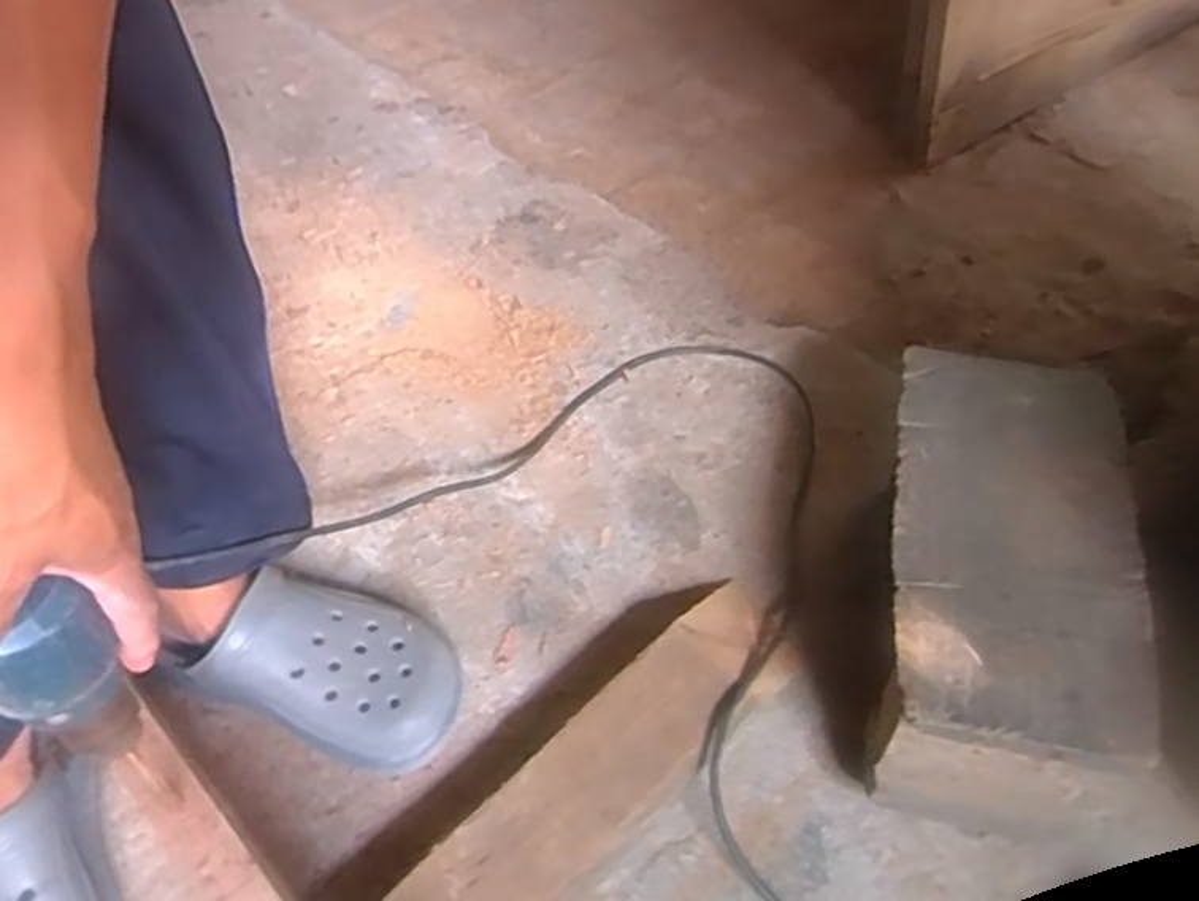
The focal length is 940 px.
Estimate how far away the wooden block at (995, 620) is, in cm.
70.6
